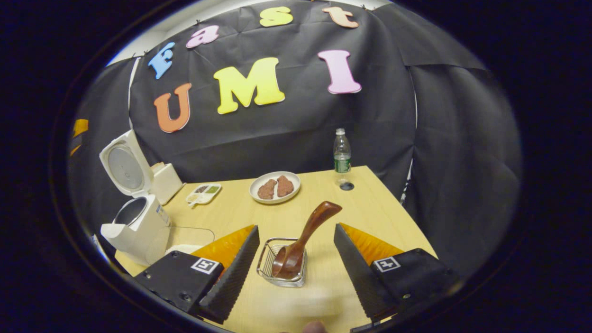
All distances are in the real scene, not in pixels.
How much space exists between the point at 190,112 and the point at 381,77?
105.3 cm

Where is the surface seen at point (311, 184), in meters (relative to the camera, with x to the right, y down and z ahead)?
(0.057, 0.078, 0.564)

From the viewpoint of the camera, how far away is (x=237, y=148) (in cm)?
71.6

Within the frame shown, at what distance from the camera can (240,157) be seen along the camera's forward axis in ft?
2.41

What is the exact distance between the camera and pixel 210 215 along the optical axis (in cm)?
45.4

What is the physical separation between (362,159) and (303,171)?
12.64 inches

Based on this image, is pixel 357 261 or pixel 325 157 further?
pixel 325 157

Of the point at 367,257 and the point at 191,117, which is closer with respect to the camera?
the point at 367,257

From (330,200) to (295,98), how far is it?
20.60 inches

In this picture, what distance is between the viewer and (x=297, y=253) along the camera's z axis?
201 millimetres

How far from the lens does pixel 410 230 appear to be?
26.7 cm

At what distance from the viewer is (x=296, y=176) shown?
583mm

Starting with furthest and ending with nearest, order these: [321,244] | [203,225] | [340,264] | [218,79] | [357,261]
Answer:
[218,79] > [203,225] > [321,244] > [340,264] > [357,261]

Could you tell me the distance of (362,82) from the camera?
0.59 m

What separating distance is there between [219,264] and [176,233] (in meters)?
0.50

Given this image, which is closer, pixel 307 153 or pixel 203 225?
pixel 203 225

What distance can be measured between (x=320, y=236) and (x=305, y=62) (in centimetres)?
81.5

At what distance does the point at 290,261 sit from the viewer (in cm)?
19.2

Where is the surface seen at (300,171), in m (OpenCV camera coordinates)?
(0.022, 0.026, 0.766)

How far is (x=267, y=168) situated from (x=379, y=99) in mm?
714

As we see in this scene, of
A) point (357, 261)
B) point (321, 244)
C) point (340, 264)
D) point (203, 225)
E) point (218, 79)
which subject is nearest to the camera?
point (357, 261)

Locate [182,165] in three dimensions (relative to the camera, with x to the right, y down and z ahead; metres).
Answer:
(-0.678, -0.010, 0.723)

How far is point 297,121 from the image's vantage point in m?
0.68
